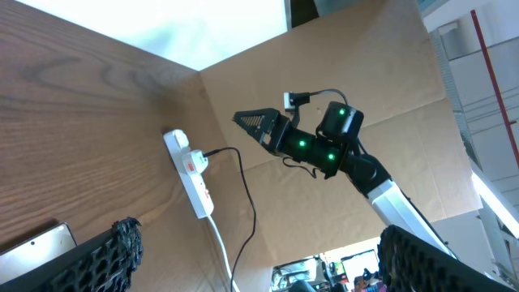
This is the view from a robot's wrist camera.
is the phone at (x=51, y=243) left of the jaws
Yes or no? yes
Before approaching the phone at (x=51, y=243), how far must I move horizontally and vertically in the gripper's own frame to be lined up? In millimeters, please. 214 millimeters left; 135 millimeters down
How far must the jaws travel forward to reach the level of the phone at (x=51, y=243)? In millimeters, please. ~124 millimeters
